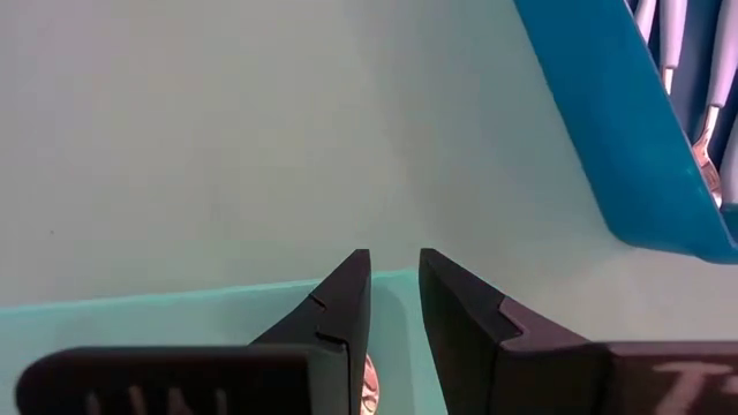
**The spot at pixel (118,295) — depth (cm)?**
17.9

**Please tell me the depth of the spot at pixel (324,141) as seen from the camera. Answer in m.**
0.200

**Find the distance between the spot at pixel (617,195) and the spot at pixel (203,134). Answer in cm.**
21.4

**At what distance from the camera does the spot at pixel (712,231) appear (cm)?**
14.5

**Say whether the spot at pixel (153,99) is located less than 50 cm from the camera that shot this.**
yes

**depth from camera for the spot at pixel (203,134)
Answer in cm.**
19.4

